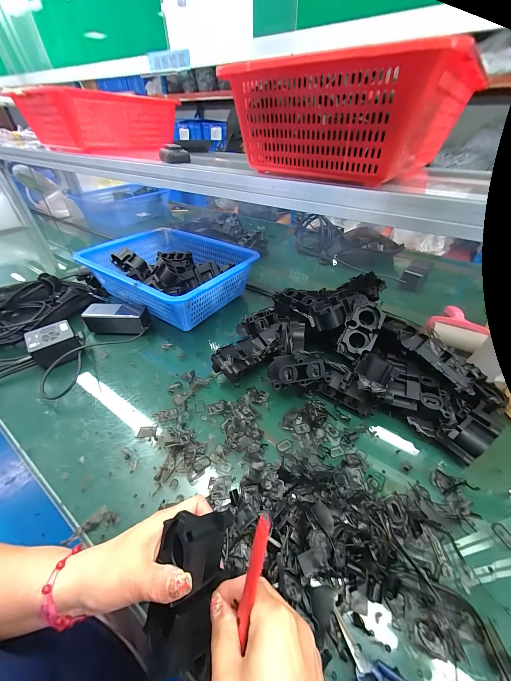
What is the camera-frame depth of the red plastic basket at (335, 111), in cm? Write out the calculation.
Opposite edges: (237, 115), (487, 82)
Real size across the line of sight: about 38.8 cm
Size in pixels = sqrt((487 - 237)^2 + (115 - 82)^2) = 252 px
Focal length: about 250 px
Distance = focal length * real size / size in pixels = 250 * 38.8 / 252 = 38.5 cm
